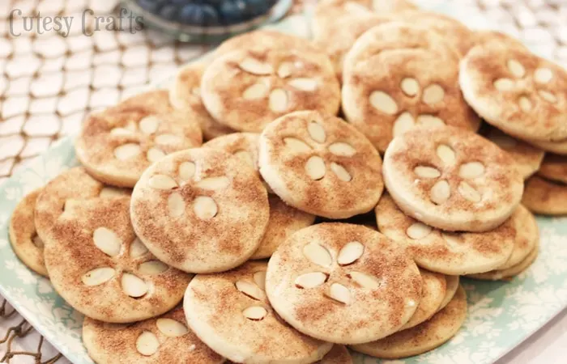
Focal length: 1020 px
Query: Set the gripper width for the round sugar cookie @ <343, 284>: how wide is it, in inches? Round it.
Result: 3 in
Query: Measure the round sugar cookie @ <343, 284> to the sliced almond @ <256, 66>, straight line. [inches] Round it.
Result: 6 in
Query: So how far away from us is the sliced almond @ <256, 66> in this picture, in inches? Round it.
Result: 21 in
